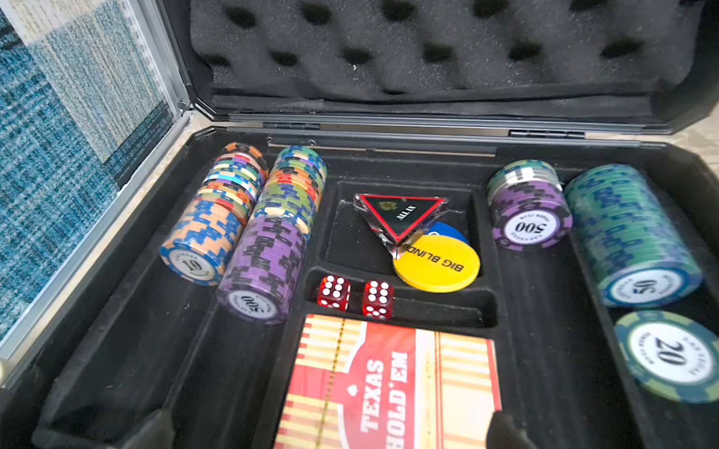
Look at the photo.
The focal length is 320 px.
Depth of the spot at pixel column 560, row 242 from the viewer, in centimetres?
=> Roughly 19.7 centimetres.
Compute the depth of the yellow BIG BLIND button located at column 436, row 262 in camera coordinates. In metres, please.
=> Somewhere near 0.184 metres.
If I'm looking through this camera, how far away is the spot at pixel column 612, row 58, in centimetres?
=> It's about 19.3 centimetres away.
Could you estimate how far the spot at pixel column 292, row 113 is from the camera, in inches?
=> I'd estimate 8.9 inches.
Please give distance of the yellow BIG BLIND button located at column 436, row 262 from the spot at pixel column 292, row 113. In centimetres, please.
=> approx 13.4 centimetres
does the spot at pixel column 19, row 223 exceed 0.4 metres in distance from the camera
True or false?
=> False.
